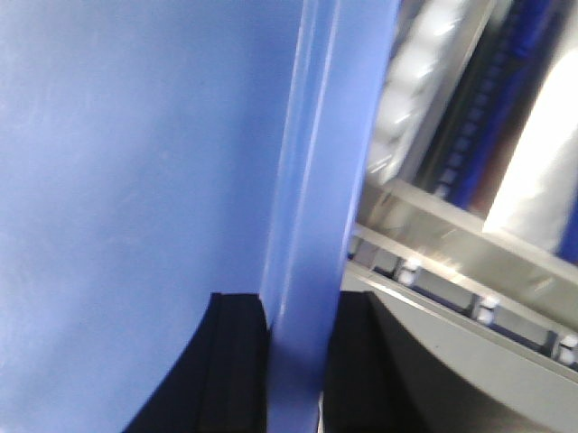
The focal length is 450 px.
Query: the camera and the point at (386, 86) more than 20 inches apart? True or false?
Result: false
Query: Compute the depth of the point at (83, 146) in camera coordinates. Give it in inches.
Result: around 6.8 inches
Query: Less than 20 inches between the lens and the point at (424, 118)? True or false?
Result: true
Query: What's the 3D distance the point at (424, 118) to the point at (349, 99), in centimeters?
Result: around 19.1 centimeters
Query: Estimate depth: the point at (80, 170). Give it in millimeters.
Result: around 175 millimeters
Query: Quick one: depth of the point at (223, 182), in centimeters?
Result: around 17.8 centimeters
